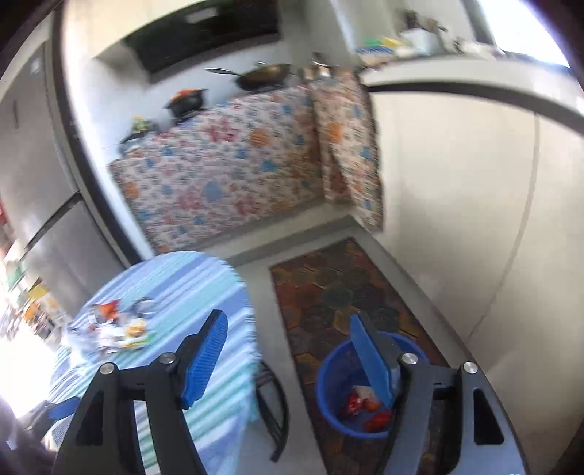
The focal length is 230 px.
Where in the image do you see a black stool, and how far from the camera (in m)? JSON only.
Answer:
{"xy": [273, 395], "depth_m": 0.633}

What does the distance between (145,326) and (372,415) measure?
59.9 cm

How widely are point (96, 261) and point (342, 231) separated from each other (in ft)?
4.476

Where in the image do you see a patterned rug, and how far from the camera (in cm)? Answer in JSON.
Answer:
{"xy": [328, 285], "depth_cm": 95.8}

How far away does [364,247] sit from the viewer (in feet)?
3.551

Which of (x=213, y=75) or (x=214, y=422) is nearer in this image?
(x=214, y=422)

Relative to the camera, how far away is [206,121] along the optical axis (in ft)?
2.422

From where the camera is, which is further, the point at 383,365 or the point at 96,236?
the point at 96,236

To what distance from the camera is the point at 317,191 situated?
1034 mm

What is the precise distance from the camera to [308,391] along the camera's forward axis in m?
0.623

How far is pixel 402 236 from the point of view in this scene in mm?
701

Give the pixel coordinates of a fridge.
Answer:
[39, 204]

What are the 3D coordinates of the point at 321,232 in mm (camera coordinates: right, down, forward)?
(181, -108, 1186)

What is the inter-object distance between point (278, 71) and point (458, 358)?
4.617 feet

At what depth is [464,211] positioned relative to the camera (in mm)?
384

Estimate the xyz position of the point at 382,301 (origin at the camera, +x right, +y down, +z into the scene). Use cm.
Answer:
(37.1, 19.2, 81.1)

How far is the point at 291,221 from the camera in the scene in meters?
1.102

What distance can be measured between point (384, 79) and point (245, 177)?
669mm

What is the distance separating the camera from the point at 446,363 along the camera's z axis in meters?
0.531

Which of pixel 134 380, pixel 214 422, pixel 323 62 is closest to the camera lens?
pixel 134 380

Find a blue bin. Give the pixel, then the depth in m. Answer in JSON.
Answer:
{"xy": [335, 395], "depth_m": 0.517}
